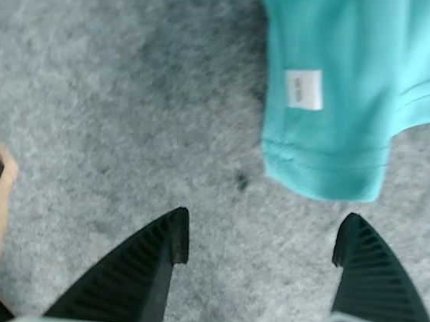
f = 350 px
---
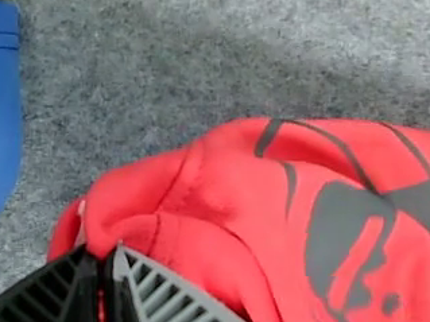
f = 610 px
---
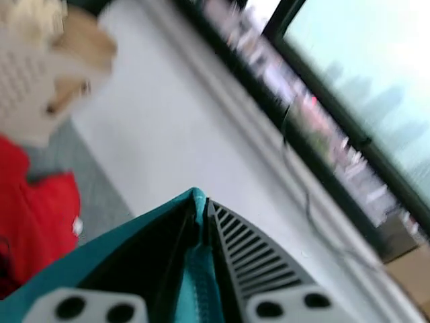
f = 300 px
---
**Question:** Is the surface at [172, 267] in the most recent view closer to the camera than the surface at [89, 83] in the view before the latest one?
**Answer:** Yes

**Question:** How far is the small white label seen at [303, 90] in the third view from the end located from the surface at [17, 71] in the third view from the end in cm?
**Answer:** Roughly 12.9 centimetres

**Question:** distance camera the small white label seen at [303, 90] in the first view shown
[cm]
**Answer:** Roughly 15.3 centimetres

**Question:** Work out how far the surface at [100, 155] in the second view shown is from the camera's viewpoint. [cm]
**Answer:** Roughly 25.7 centimetres

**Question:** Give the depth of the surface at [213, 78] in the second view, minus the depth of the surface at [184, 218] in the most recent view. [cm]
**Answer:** 15.4 centimetres

